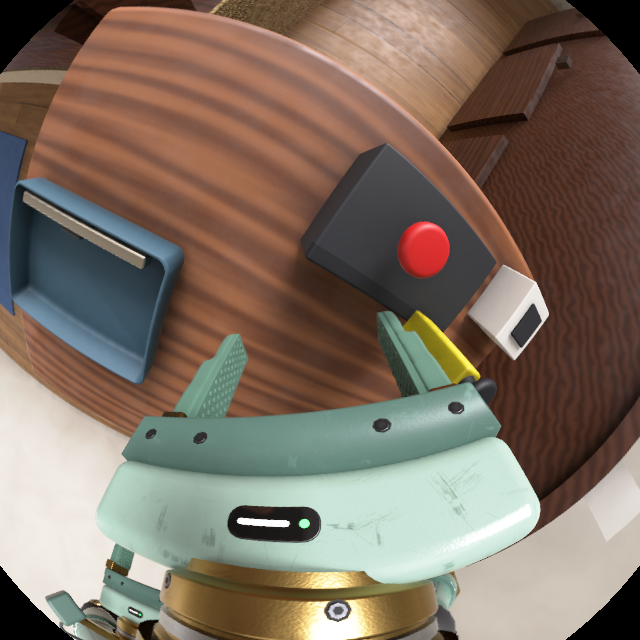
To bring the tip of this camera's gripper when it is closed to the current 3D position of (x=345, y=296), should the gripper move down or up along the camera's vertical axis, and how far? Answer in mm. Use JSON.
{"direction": "up", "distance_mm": 30}

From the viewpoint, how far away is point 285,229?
0.165 m

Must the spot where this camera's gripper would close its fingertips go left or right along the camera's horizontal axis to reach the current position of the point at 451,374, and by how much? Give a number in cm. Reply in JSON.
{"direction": "right", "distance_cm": 7.4}

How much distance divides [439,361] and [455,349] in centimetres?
1.2

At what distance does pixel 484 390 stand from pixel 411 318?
0.073 metres

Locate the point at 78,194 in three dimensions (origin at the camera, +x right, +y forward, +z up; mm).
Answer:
(-205, 112, 107)

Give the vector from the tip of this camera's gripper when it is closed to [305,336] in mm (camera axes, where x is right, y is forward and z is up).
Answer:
(-6, 62, -4)

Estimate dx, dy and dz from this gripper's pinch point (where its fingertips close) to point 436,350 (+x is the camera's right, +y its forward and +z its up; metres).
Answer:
(0.073, -0.027, -0.006)

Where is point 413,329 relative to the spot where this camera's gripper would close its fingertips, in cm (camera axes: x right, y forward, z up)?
(6.7, -0.3, 0.5)

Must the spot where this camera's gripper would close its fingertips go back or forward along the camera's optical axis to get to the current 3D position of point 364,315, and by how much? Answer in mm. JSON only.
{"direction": "forward", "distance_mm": 59}

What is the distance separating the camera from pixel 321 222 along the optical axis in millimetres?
135

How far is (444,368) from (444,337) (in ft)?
0.074

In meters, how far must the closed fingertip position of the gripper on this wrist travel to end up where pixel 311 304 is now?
0.052

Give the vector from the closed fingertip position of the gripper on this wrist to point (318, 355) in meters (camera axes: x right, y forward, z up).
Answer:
(0.006, 0.074, -0.023)

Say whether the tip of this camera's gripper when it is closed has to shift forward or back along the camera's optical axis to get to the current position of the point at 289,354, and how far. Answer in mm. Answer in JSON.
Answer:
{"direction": "forward", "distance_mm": 69}

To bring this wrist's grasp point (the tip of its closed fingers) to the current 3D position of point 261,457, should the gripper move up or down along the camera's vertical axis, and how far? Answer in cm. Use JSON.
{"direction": "down", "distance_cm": 2.3}

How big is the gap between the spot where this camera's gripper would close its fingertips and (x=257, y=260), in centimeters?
7.1

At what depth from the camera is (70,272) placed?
0.455ft

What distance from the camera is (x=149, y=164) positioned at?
0.397 feet

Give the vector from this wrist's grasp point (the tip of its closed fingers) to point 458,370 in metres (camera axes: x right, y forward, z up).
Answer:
(0.077, -0.045, -0.015)
